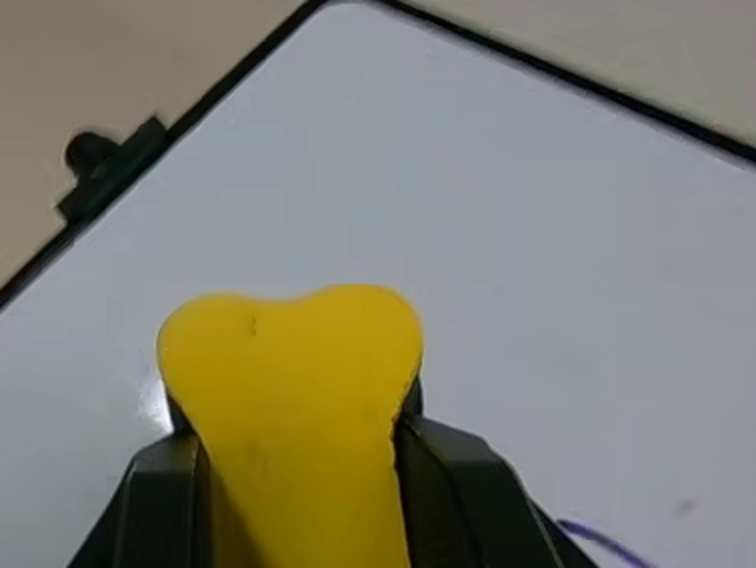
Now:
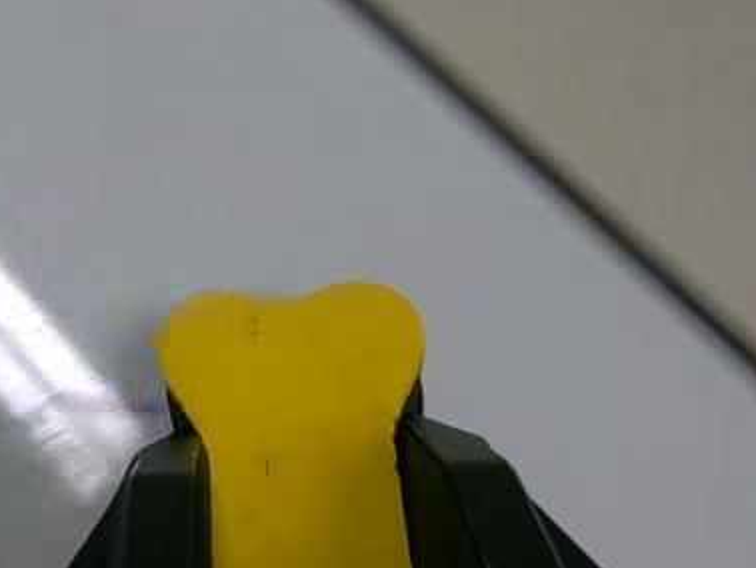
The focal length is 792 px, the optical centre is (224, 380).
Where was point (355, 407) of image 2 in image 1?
moved
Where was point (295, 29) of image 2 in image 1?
[673, 159]
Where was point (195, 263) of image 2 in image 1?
[636, 412]
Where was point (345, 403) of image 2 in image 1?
moved
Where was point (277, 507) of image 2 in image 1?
moved
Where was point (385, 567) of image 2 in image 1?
moved
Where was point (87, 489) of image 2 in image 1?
out of view
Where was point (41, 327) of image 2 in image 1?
hidden
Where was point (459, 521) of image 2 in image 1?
on the gripper
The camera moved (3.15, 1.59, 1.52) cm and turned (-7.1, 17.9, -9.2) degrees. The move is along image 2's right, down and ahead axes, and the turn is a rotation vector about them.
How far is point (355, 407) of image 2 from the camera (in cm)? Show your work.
In image 1: it moved, so can't triangulate
Depth ≈ 9.6 cm
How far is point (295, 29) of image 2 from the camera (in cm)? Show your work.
In image 1: (673, 159)
Lens distortion: small
Corrected for the turn = (673, 159) rotated by (7.1, -17.9, 9.2) degrees = (431, 133)
Parallax in x = 431 - 295 = 136 px
Pixels from centre = 431 - 224 = 207 px
Depth = (focal length · move right - pixels from centre · move ahead) / parallax = (792 · 3.15 - 207 · 1.52) / 136 = (2494.8 - 314.64) / 136 = 2180.16 / 136 = 16.0 cm
